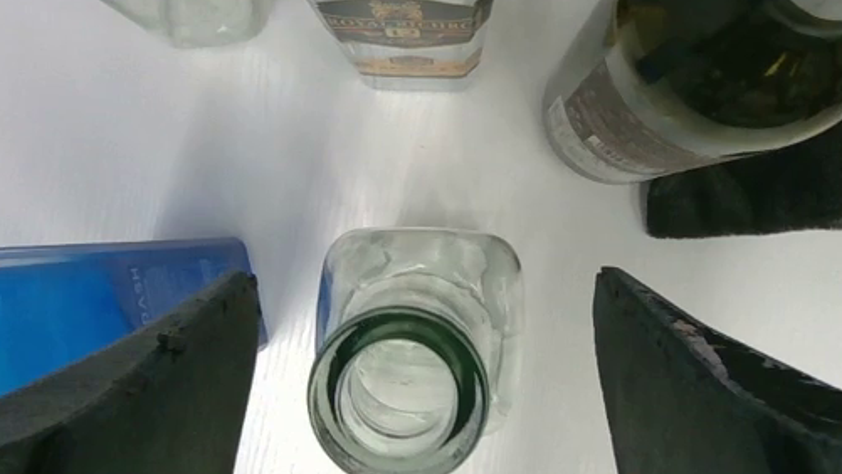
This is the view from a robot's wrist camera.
approach-axis distance from the gripper tips to the bottle at pixel (731,51) - 57 mm.
the bottle at pixel (731,51) lateral offset from the gripper axis - 75 mm right.
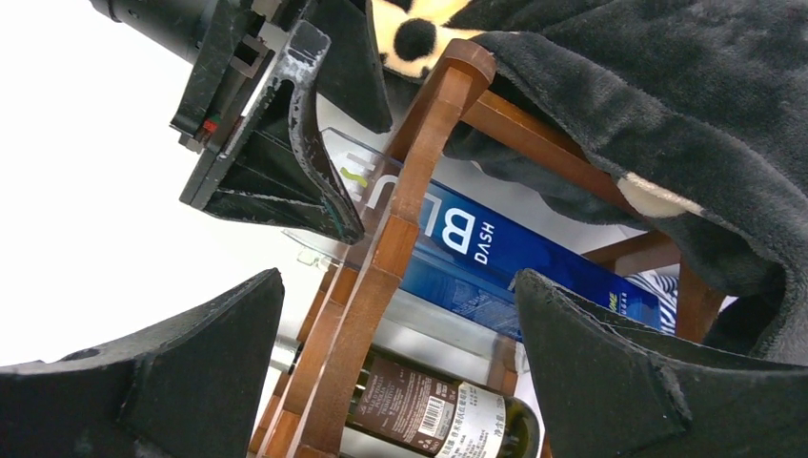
approach-axis distance from the gripper tips to the bottle at pixel (425,410) - 16 mm.
the black blanket at pixel (669,80) lateral offset from the gripper axis - 140 mm right.
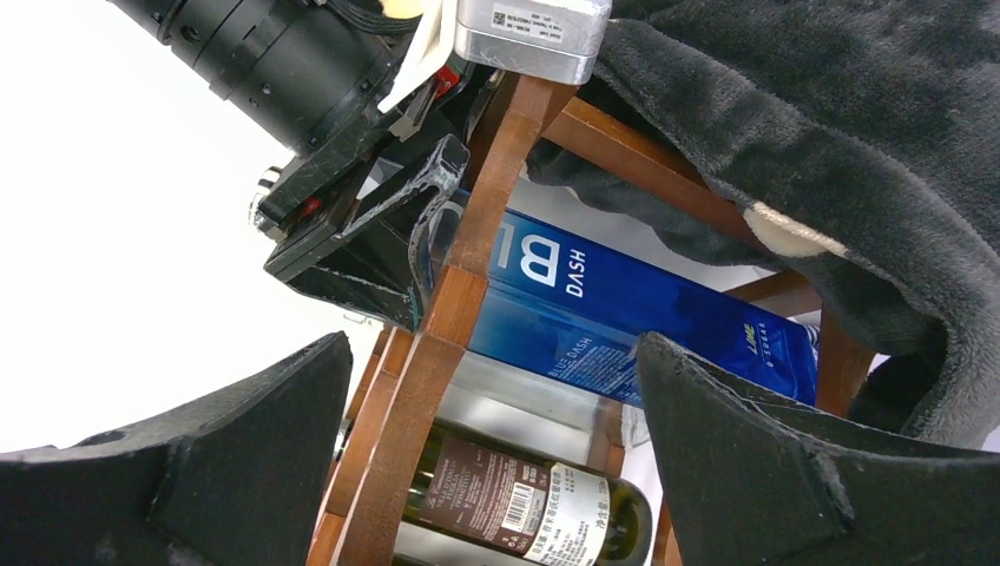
approach-axis distance from the gripper tips to the bottle at pixel (560,515) - 13 mm.
the black blanket at pixel (824,100) lateral offset from the gripper axis - 132 mm right.
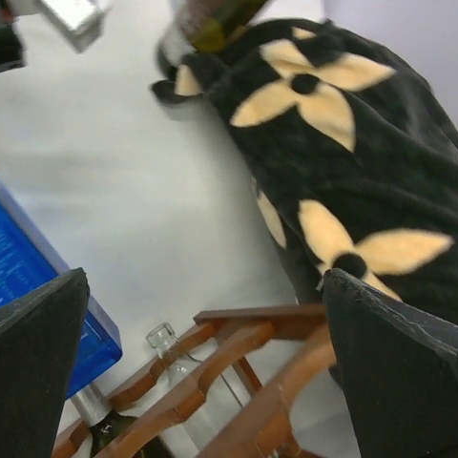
approach-axis distance from the gripper tips to the bottle at pixel (105,422) - 26 mm.
the bottle at pixel (105,422) lateral offset from the gripper axis - 99 mm left.
